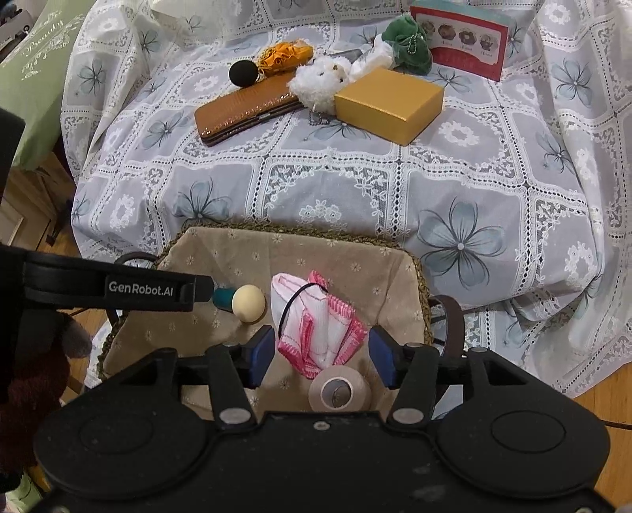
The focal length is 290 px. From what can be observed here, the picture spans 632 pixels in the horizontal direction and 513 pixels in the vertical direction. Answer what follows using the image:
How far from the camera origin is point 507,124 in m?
0.254

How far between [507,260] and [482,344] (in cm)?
8.4

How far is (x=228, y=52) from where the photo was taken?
0.428 meters

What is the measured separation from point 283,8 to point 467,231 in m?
0.500

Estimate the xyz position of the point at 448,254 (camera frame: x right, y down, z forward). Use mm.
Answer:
(100, -4, 223)

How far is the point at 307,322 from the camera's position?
8.72 inches

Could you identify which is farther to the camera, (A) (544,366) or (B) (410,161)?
(A) (544,366)

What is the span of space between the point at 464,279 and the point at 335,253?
0.112 m

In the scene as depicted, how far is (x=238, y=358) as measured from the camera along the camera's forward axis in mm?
100

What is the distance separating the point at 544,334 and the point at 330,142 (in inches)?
12.51

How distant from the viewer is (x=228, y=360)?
0.084m

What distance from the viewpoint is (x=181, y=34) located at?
44.0cm

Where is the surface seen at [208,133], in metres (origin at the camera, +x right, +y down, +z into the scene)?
(-0.128, -0.140, 0.287)

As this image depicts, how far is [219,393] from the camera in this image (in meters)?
0.064

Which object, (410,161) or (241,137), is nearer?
(410,161)

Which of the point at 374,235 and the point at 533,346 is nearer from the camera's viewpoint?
the point at 374,235

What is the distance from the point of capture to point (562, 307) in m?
0.212

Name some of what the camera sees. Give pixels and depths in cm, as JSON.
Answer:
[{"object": "tablecloth", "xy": [474, 189], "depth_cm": 22.2}, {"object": "folded white-and-pink cloth", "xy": [316, 327], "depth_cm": 22.2}]
